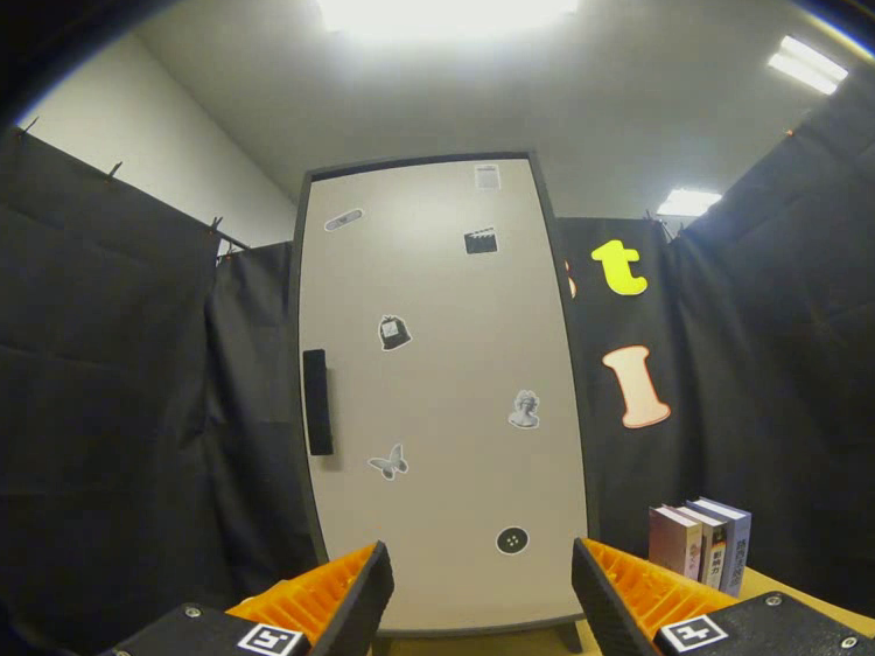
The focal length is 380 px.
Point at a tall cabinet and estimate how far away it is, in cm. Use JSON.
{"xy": [439, 392], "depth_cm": 43.3}
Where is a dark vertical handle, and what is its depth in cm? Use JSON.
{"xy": [317, 400], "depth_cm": 41.6}
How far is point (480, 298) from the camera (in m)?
0.45
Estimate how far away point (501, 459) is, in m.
0.43
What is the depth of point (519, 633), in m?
0.51
